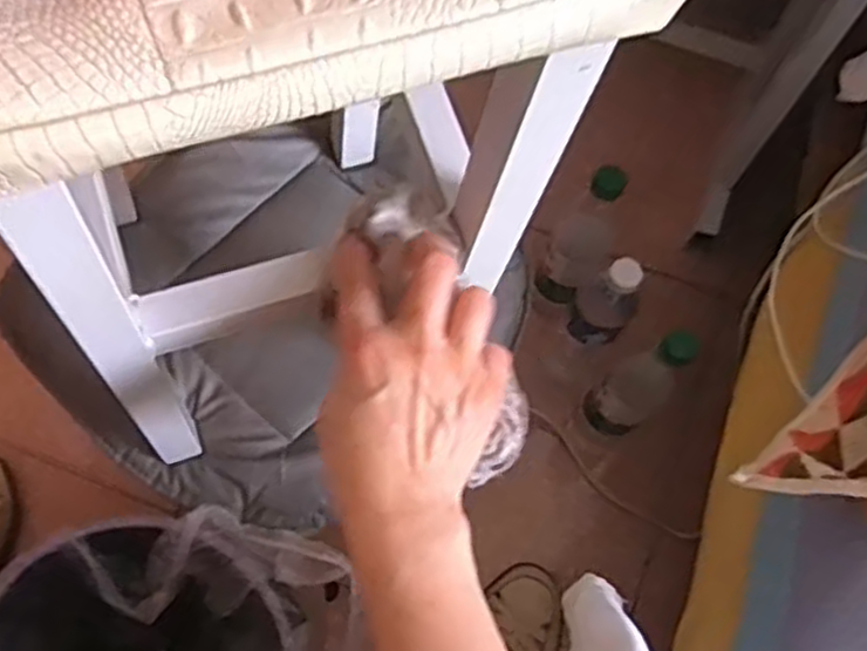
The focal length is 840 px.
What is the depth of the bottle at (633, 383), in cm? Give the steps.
Opposite edges: (593, 429), (693, 334)
Real span ≈ 14.5 cm
Span in the image = sqrt((693 - 593)^2 + (429 - 334)^2) = 138 px
Depth = focal length * real span / span in the image = 840 * 14.5 / 138 = 88.3 cm
